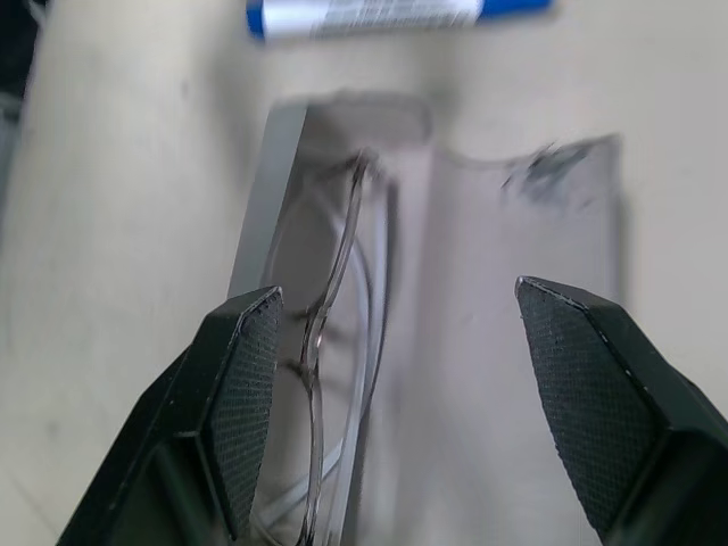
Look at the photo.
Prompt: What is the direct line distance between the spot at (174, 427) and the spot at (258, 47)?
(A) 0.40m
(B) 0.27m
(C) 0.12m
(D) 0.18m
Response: D

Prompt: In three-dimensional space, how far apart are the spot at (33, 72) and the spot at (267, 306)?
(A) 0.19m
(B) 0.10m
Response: A

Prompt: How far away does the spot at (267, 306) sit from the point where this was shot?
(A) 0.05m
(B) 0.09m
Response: B

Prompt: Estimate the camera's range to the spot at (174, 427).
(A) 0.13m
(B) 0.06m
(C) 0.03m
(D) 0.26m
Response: B

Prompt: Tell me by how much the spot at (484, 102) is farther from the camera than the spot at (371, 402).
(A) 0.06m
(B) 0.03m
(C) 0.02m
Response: B

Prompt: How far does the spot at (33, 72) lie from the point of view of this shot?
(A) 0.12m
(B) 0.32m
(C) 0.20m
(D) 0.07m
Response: C

